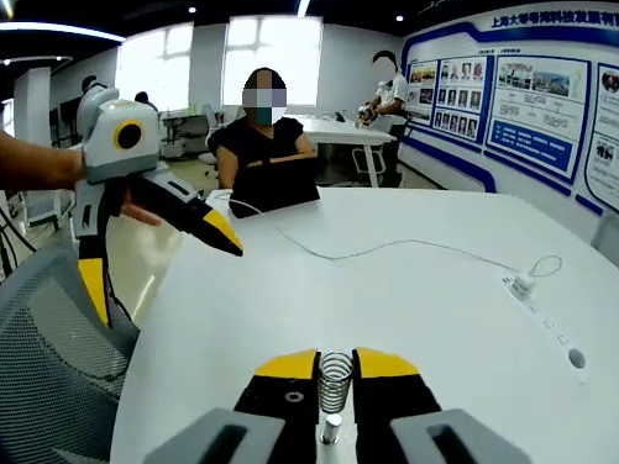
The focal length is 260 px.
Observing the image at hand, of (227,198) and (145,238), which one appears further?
(145,238)

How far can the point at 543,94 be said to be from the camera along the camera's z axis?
50.78 inches

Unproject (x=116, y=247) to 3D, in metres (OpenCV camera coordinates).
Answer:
(-1.632, 0.135, 1.748)

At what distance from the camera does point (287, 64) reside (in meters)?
3.704

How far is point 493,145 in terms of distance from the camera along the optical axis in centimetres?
207.2

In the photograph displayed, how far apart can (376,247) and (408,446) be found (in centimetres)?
44.3

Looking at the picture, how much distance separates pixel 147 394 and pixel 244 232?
0.357 metres

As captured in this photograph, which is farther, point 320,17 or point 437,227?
point 320,17

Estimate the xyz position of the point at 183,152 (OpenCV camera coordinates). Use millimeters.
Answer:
(-2220, -1355, 4007)

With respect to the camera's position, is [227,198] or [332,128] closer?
[227,198]

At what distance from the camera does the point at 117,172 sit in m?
0.181

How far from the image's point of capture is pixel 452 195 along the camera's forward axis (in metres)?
0.760

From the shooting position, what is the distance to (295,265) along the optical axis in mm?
418

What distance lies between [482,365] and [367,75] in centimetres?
472.2

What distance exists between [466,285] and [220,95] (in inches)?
181.08

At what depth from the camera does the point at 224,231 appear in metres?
0.218

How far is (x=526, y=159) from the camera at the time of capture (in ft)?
5.445

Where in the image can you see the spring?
(334,381)
